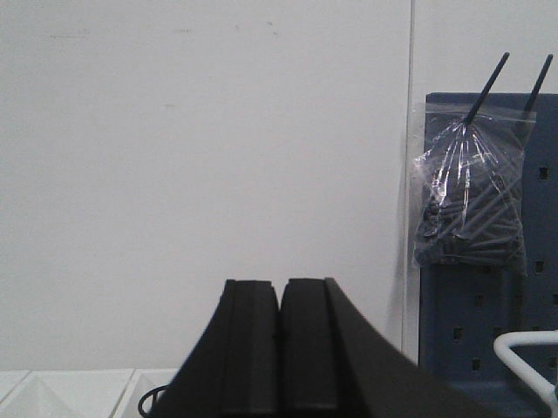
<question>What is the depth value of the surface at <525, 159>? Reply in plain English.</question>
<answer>Close to 0.718 metres.</answer>
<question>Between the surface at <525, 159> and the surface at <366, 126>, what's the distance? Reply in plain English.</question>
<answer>It comes to 0.264 metres.</answer>
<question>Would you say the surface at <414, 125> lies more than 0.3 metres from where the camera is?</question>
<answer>Yes.</answer>
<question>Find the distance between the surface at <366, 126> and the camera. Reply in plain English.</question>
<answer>Estimated at 0.733 metres.</answer>
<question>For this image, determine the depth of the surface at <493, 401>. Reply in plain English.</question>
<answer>Its depth is about 0.713 metres.</answer>
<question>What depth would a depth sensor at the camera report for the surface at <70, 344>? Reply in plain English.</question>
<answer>It's 0.735 metres away.</answer>
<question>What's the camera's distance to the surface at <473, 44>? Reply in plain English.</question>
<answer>Looks like 0.727 metres.</answer>
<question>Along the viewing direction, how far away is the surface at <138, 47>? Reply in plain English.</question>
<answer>The camera is 0.703 metres from the surface at <138, 47>.</answer>
